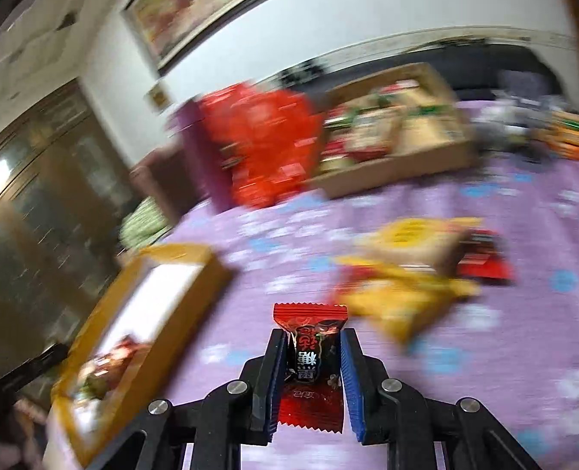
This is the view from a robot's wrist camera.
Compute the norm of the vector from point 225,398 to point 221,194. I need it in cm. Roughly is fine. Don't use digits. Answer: forty-three centimetres
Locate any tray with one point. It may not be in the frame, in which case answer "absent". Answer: 102,312
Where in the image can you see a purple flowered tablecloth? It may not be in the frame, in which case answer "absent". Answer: 519,360
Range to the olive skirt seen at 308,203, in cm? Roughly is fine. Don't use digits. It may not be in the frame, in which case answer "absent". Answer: absent
